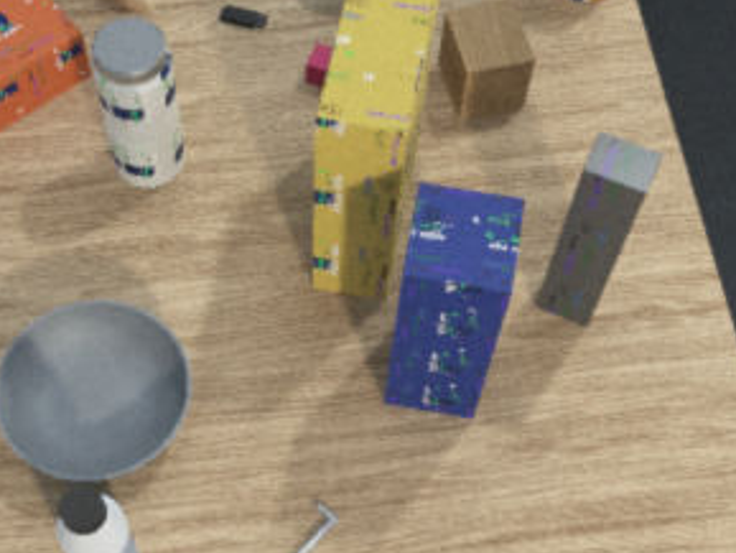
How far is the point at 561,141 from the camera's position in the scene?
1113 mm

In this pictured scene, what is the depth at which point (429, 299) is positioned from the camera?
82.7 centimetres

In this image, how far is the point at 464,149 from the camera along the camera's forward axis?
1.104 metres

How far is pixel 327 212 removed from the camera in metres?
0.928

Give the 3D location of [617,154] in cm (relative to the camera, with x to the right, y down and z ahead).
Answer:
(16.7, -8.1, 87.0)

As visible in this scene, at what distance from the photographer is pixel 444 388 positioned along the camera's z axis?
939 millimetres

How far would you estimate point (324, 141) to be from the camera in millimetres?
853

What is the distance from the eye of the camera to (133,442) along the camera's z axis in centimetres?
94.9

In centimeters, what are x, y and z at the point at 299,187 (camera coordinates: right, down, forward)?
(-5.9, -7.5, 107.8)

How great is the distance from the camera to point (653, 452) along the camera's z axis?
972 mm

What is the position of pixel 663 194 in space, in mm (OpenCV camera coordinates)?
(248, -67, 1090)

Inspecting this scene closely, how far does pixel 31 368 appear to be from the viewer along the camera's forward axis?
37.95 inches
